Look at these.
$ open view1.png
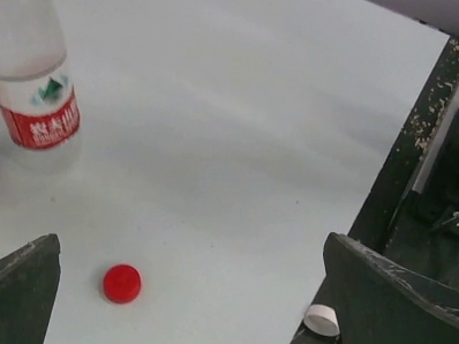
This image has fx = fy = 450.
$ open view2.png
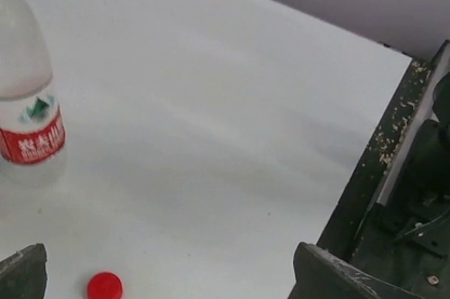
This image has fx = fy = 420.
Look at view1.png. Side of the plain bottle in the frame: left.
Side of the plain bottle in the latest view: left.
